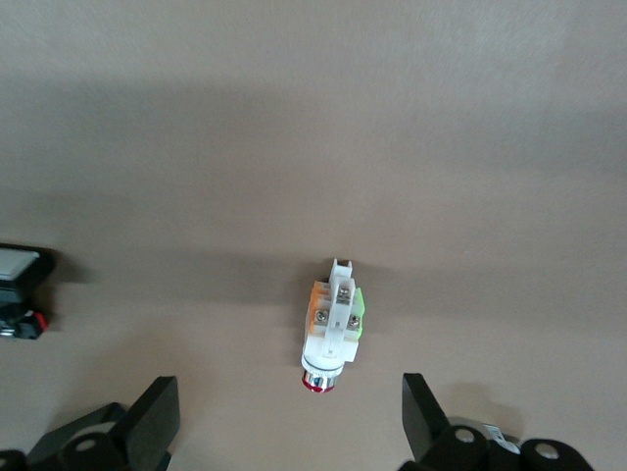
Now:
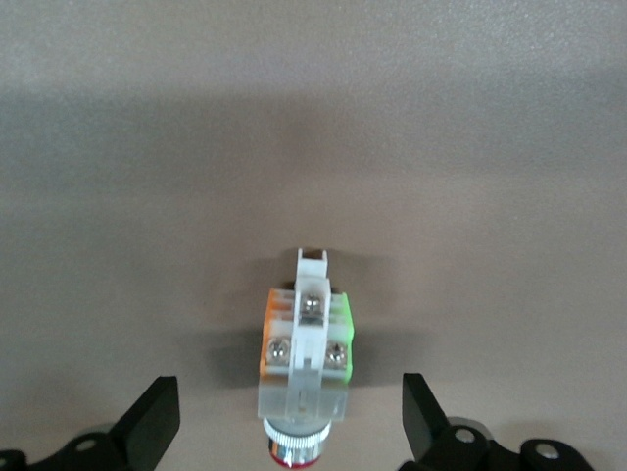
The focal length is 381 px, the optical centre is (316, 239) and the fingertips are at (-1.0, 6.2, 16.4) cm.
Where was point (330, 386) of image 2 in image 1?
[348, 339]
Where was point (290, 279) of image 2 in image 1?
[326, 275]
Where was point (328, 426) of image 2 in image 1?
[342, 366]
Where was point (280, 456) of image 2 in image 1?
[310, 382]
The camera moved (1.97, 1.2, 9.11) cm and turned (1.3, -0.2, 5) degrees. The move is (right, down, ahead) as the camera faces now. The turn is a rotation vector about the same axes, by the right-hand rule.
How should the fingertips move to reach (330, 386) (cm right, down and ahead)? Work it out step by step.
In image 1: (348, 339)
Lens distortion: small
With the camera's turn undone = (348, 339) rotated by (-1.3, 0.2, -5) degrees = (359, 345)
Parallax in y = 345 - 386 = -41 px
Pixels from centre = 345 - 239 = 106 px
Depth = (focal length * move down - pixels from centre * move ahead) / parallax = (381 * 1.2 - 106 * 9.11) / (-41) = (457.2 - 965.66) / (-41) = -508.46 / (-41) = 12.4 cm
Right of the camera = (x - centre x) * depth / focal length = (330 - 316) * 12.4 / 381 = 0.5 cm
Down from the camera = (y - centre y) * depth / focal length = (386 - 239) * 12.4 / 381 = 4.8 cm
Offset = (right, down, depth) - fingertips = (0.5, 4.8, 12.4) - (-1.0, 6.2, 16.4) = (1.5, -1.4, -4.0) cm
Would the fingertips close on that exact spot? maybe
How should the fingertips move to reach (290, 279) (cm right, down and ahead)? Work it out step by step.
In image 1: (326, 275)
Lens distortion: small
With the camera's turn undone = (326, 275) rotated by (-1.3, 0.2, -5) degrees = (331, 283)
Parallax in x = 331 - 290 = 41 px
Pixels from centre = 331 - 316 = 15 px
Depth = (focal length * move right - pixels from centre * move ahead) / parallax = (381 * 1.97 - 15 * 9.11) / 41 = (750.57 - 136.65) / 41 = 613.92 / 41 = 15.0 cm
Right of the camera = (x - centre x) * depth / focal length = (290 - 316) * 15.0 / 381 = -1.0 cm
Down from the camera = (y - centre y) * depth / focal length = (279 - 239) * 15.0 / 381 = 1.6 cm
Offset = (right, down, depth) - fingertips = (-1.0, 1.6, 15.0) - (-1.0, 6.2, 16.4) = (0.0, -4.6, -1.4) cm
Would the fingertips close on that exact spot? no
